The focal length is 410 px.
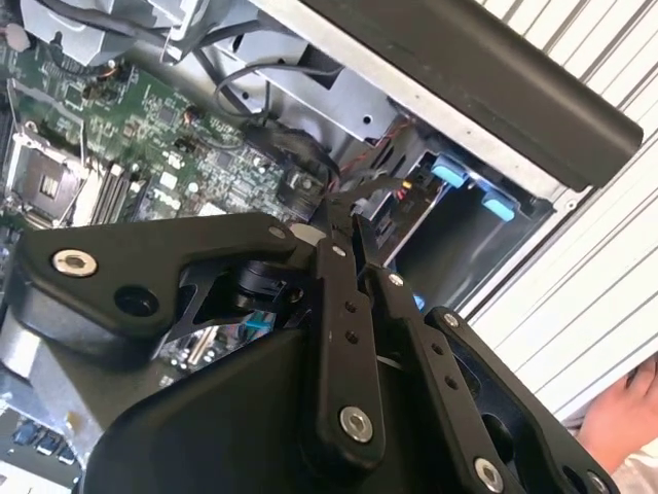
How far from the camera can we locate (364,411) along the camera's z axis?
0.222 feet

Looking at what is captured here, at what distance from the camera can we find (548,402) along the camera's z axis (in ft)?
1.522

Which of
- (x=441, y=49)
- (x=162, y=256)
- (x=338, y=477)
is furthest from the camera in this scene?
(x=441, y=49)

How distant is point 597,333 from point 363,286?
407 millimetres

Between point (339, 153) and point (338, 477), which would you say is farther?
point (339, 153)

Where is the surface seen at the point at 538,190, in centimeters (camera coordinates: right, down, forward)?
(9.8, -2.6, 18.8)

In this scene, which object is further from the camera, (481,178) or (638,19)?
(638,19)

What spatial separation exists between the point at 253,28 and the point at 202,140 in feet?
0.452

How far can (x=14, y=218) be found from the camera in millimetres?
395

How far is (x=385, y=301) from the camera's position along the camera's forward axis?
0.373ft

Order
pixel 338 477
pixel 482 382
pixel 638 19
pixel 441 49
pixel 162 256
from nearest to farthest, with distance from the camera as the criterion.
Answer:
pixel 338 477 → pixel 162 256 → pixel 482 382 → pixel 441 49 → pixel 638 19

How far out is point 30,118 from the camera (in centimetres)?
34.9

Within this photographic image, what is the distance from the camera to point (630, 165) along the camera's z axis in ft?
1.129

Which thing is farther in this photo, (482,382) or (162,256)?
(482,382)

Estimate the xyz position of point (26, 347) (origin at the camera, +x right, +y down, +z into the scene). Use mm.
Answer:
(-50, 17, 67)

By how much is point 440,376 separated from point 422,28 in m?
0.140

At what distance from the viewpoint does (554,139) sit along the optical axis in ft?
0.578

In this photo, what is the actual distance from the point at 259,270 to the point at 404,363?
43mm

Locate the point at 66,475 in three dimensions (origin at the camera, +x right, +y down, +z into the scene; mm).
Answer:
(-228, 199, 349)

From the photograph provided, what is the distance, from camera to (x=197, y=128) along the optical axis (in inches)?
13.43

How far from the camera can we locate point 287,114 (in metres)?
0.337

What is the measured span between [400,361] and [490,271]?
0.479 feet

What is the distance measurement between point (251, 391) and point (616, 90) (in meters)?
0.381
